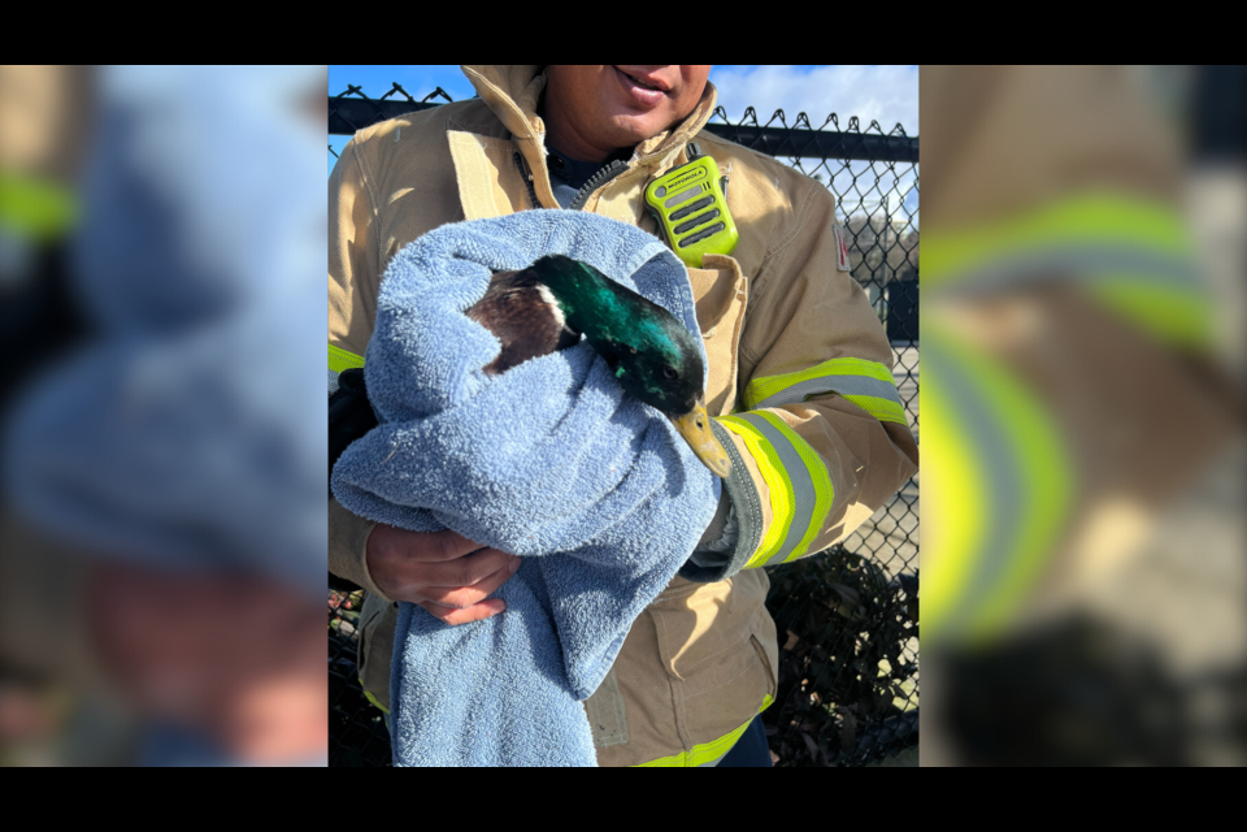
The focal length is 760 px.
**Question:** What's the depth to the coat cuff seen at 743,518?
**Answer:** Maybe 74 centimeters.

